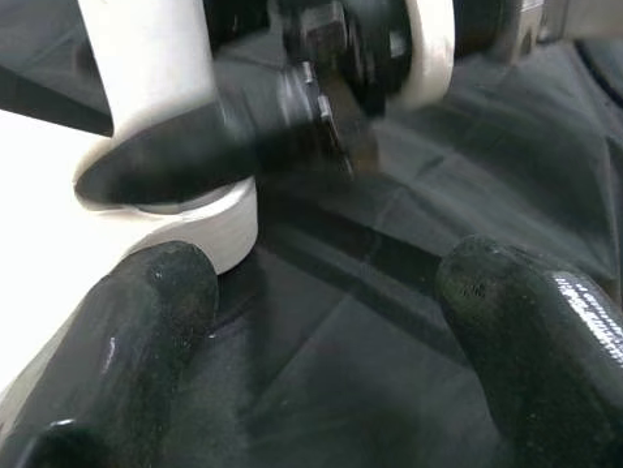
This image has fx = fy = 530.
[request] Is the surface at column 579, row 333 set back farther from the camera than the surface at column 220, row 224? Yes or no?
[reply] no
[request] What's the distance to the surface at column 490, row 8 from the camera position, in cm?
[reply] 14.8 cm
[request] How far away does the surface at column 592, row 320 sit from the point where this was shot, in cm?
[reply] 6.7 cm
[request] How far is the surface at column 9, row 51 from where the picture was taken, in cm?
[reply] 28.8 cm
[request] how far the surface at column 112, row 189 from the surface at column 297, row 313
In cm, please.
[reply] 6.9 cm
[request] in the picture how much farther away the surface at column 297, row 313 is than the surface at column 112, row 189
In cm, please.
[reply] 3.0 cm
[request] How distant is the surface at column 9, row 51 from the surface at column 220, row 224, in cm?
[reply] 22.2 cm
